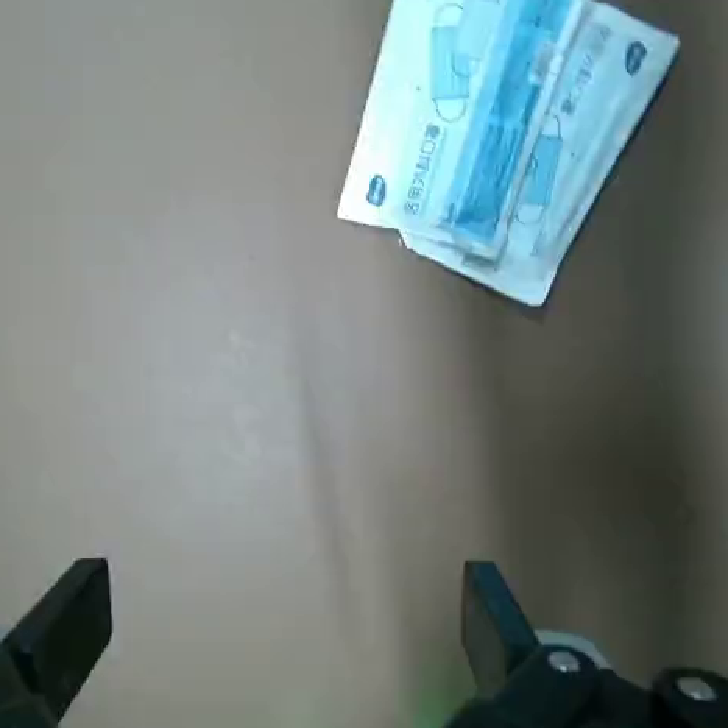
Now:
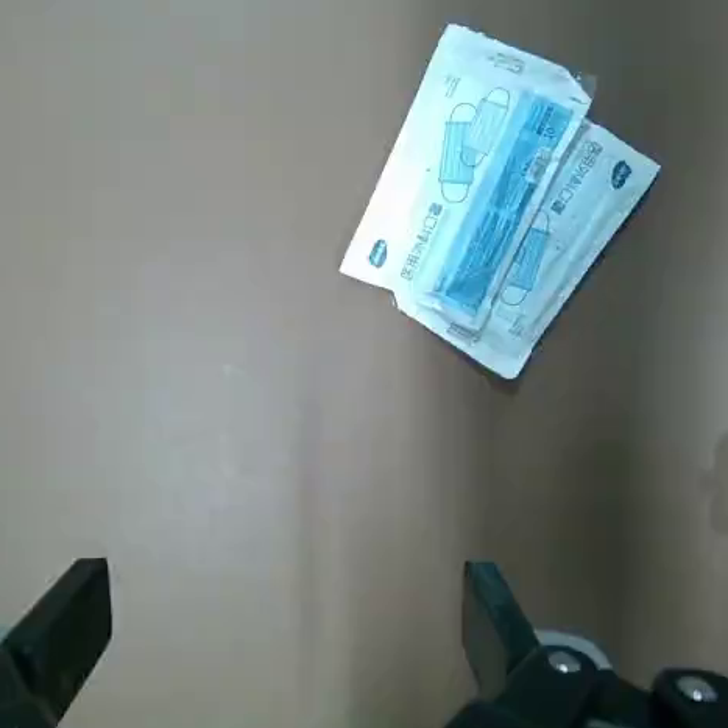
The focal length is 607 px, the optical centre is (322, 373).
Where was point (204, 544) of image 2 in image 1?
[240, 522]
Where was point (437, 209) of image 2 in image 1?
[434, 131]
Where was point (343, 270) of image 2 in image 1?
[341, 214]
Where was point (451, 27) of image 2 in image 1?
out of view
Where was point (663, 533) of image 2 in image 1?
[717, 444]
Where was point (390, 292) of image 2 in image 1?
[395, 230]
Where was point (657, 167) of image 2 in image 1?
[676, 42]
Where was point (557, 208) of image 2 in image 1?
[567, 108]
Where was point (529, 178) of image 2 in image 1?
[532, 79]
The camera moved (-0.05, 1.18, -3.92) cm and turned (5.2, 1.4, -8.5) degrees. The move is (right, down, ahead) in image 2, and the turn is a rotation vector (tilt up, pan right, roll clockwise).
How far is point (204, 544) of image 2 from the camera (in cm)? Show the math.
Match in image 1: (240, 522)
Lens distortion: small
Without the rotation = (240, 522) rotated by (-5.2, -1.4, 8.5) degrees = (197, 567)
Parallax in y = 567 - 544 = 23 px
Pixels from centre = 567 - 373 = 194 px
Depth = (focal length * move down - pixels from centre * move ahead) / parallax = (607 * 1.18 - 194 * (-3.92)) / 23 = (716.26 - (-760.48)) / 23 = 1476.74 / 23 = 64.2 cm
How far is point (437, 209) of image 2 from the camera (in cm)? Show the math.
Match in image 1: (434, 131)
Lens distortion: small
Without the rotation = (434, 131) rotated by (-5.2, -1.4, 8.5) degrees = (445, 211)
Parallax in x = 445 - 437 = 8 px, too small to triangulate
Estimated depth ~ 57.0 cm
